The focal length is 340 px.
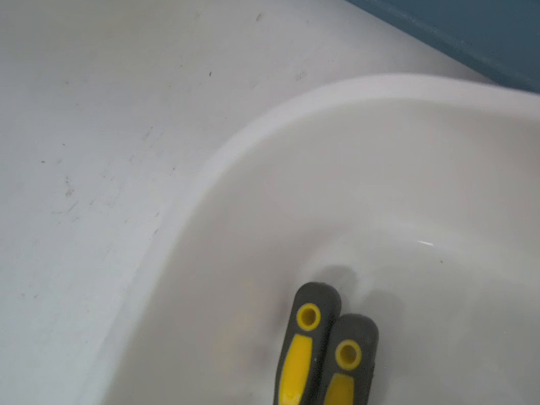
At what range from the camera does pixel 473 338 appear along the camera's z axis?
0.102m

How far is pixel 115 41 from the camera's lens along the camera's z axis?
216mm

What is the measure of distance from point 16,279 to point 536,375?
8.81 inches

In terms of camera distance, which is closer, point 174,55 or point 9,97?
point 174,55

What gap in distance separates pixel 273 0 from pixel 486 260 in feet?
0.513

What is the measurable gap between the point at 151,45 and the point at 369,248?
0.512ft

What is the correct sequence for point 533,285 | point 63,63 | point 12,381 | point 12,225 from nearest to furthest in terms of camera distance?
1. point 533,285
2. point 12,381
3. point 12,225
4. point 63,63

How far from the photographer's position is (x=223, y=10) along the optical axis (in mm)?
197

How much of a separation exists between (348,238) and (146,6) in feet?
0.556

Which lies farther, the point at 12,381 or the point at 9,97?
the point at 9,97

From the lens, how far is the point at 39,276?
0.184 metres

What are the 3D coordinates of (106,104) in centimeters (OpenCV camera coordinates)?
(-7.9, -4.5, 20.4)

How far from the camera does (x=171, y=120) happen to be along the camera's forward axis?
0.610 ft

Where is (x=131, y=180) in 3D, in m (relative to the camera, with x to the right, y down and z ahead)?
(-0.063, -0.008, 0.183)

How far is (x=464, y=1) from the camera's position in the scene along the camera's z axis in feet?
0.461

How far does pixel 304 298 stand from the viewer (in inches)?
4.37

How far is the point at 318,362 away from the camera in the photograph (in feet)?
0.344

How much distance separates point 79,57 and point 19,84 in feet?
0.123

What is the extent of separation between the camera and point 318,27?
6.77 inches

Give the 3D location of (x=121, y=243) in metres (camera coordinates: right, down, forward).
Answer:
(-0.065, 0.019, 0.174)

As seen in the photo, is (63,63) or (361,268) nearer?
(361,268)

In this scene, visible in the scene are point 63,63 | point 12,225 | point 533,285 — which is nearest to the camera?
point 533,285

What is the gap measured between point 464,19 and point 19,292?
230 mm
